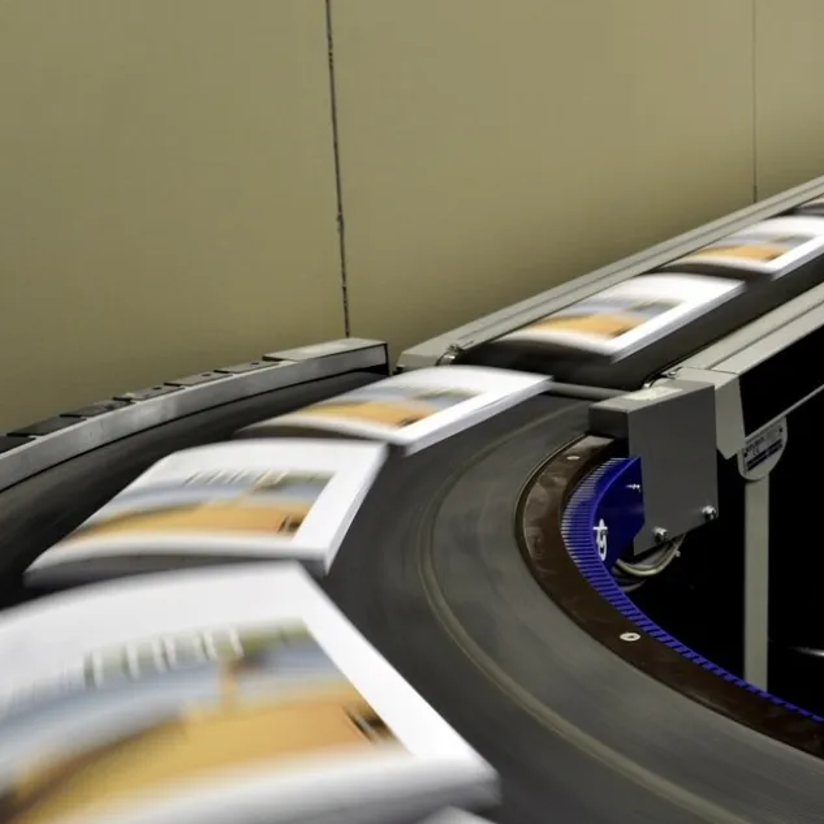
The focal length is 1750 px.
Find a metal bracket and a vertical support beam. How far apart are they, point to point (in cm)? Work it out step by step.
Metal bracket: at (667, 453), depth: about 175.2 cm
Vertical support beam: at (758, 583), depth: about 204.1 cm
Offset in the image plane: about 19.9 cm
Depth offset = 204.1 - 175.2 = 28.9 cm
Straight-line distance = sqrt(offset in the image plane^2 + depth offset^2) = sqrt(19.9^2 + 28.9^2) = 35.1 cm
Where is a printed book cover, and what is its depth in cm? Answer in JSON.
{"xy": [220, 512], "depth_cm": 150.4}
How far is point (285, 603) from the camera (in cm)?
134.9
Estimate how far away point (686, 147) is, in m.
2.891
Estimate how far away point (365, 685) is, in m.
1.253
